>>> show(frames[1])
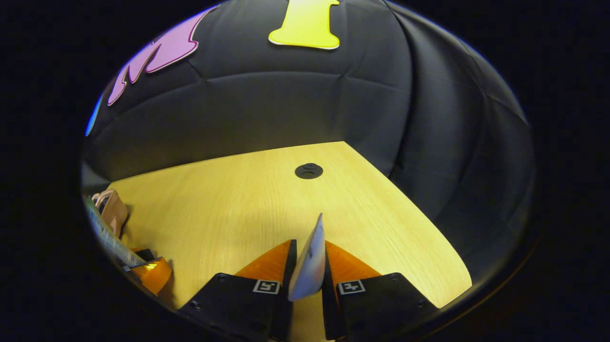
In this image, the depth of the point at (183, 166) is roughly 33.4 cm.
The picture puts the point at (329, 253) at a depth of 10.7 cm.
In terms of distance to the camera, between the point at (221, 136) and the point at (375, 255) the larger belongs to the point at (221, 136).
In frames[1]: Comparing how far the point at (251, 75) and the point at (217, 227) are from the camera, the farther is the point at (251, 75).
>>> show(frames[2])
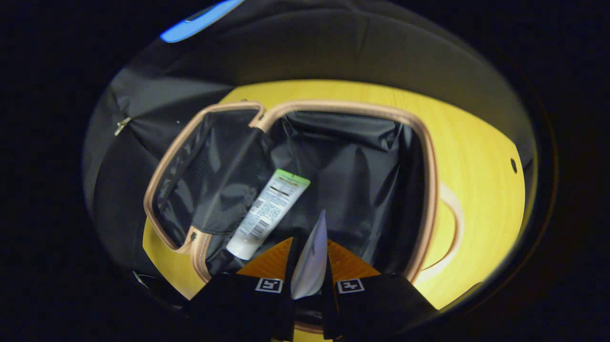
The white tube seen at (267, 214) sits 17.5 cm from the camera.
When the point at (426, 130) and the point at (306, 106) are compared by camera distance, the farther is the point at (306, 106).
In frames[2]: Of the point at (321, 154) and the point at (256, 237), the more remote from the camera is the point at (321, 154).
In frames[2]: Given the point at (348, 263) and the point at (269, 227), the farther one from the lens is the point at (269, 227).
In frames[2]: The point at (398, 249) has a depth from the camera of 12.1 cm.
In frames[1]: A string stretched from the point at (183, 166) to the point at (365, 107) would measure 55.1 cm.
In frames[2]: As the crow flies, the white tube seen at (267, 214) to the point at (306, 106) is 17.2 cm.
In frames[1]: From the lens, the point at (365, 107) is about 37.2 cm away.
